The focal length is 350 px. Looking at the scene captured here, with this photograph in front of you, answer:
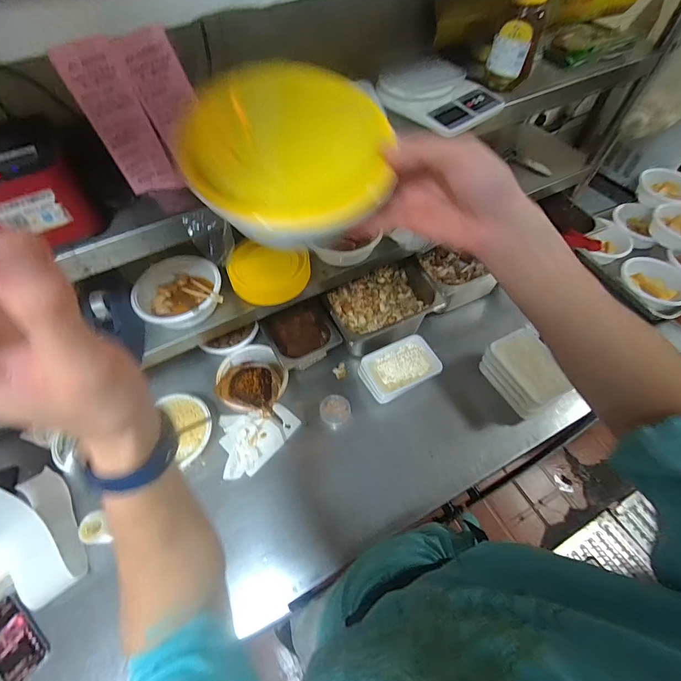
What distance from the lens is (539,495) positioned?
1489 millimetres

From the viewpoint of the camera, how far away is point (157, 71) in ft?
1.17

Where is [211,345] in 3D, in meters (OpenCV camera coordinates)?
(-0.348, 0.013, 0.923)

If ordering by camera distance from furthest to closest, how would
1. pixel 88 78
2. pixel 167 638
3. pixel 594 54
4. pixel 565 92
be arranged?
pixel 565 92 > pixel 594 54 > pixel 88 78 > pixel 167 638

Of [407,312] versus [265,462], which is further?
[407,312]

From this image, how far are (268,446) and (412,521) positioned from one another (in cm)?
34.9

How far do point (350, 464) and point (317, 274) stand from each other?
1.436ft

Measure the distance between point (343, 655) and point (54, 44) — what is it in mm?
604

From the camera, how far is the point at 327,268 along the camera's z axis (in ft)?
2.50

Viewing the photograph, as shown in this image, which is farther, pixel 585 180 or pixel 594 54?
pixel 585 180

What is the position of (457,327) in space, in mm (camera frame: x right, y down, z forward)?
(329, -37, 996)

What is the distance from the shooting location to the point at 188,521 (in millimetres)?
266

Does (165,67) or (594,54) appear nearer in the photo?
(165,67)

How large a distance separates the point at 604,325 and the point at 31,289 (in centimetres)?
39.4

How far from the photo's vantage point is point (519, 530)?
4.615ft

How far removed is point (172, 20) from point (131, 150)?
138 mm

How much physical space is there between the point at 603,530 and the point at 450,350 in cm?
114.2

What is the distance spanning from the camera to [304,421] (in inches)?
32.29

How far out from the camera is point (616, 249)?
3.595 ft

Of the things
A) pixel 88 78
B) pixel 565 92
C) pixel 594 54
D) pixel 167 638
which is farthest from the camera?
pixel 565 92

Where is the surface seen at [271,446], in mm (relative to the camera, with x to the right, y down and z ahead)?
(-159, 242, 794)

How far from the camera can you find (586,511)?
1.45m

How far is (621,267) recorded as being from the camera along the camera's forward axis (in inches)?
40.01
